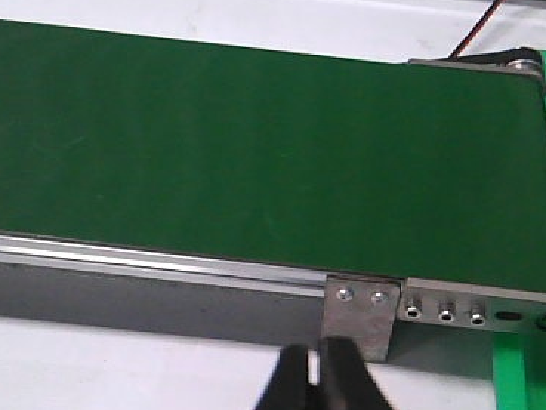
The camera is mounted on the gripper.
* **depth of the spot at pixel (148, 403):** 0.347 m.
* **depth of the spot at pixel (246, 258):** 0.318 m.
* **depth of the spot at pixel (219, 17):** 0.540 m.
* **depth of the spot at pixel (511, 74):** 0.398 m.
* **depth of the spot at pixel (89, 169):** 0.349 m.
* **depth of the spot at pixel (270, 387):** 0.097 m.
